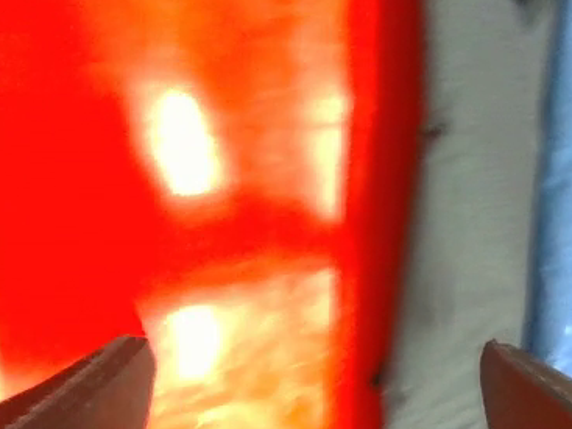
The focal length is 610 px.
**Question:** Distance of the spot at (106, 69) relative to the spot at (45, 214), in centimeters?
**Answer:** 3.6

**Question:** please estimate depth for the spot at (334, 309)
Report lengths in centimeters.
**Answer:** 18.0

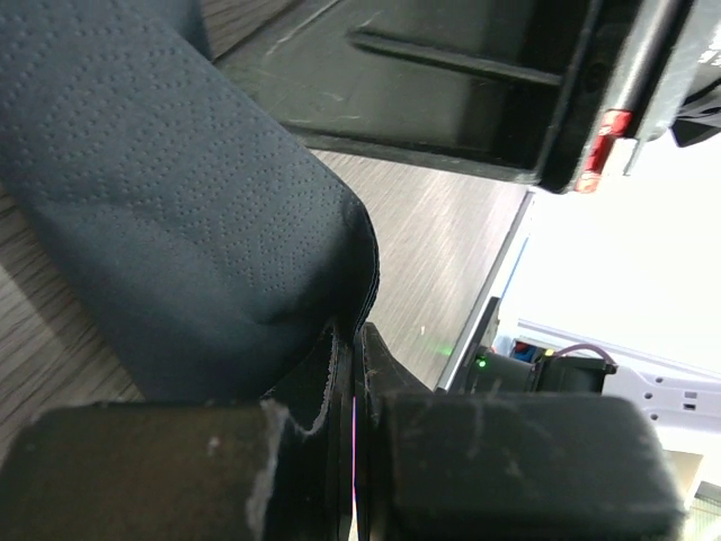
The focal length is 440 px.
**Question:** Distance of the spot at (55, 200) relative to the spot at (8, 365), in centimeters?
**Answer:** 3.5

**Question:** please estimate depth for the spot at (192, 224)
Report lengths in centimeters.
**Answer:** 9.4

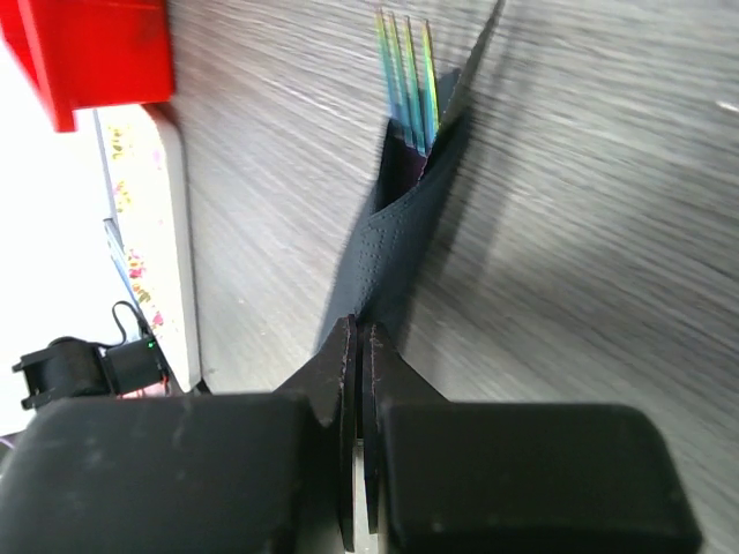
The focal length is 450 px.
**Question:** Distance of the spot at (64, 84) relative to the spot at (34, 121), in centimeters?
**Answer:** 48.3

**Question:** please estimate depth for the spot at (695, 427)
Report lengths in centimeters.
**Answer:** 10.1

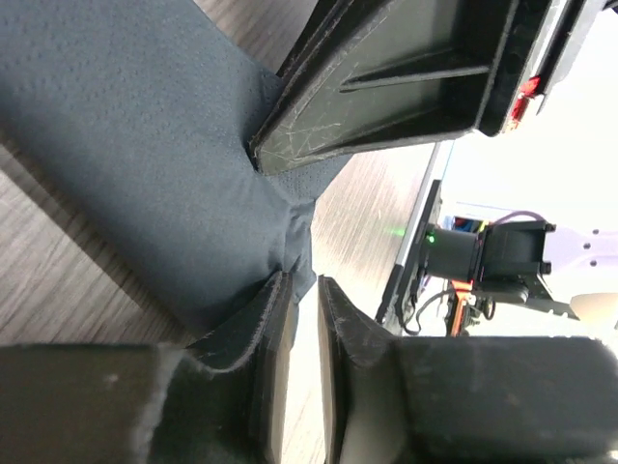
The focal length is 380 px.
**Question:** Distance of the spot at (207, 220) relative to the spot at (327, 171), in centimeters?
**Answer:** 7.3

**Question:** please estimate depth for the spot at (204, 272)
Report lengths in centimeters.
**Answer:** 10.3

